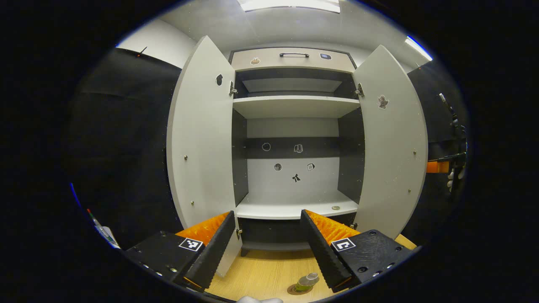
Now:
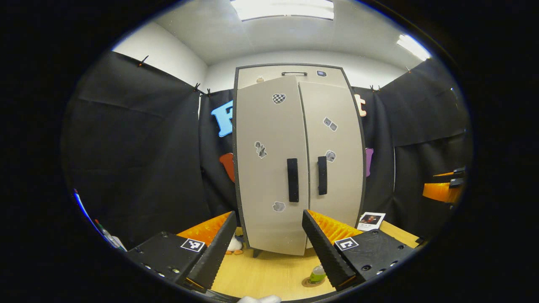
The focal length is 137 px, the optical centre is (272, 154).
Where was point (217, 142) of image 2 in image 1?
hidden
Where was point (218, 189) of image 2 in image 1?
hidden
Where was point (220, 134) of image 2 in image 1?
hidden
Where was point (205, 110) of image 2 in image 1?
hidden
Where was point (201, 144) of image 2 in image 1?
hidden
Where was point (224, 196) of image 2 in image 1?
hidden
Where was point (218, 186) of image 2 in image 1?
hidden
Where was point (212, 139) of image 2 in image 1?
hidden
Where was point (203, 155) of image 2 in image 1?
hidden
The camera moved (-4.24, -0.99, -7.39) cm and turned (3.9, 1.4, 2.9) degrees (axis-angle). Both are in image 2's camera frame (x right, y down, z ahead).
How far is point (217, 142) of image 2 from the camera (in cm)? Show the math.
Same point in image 1: hidden, so can't triangulate
Estimated depth ≈ 115.6 cm
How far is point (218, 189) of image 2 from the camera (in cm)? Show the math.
Same point in image 1: hidden, so can't triangulate
Estimated depth ≈ 114.7 cm
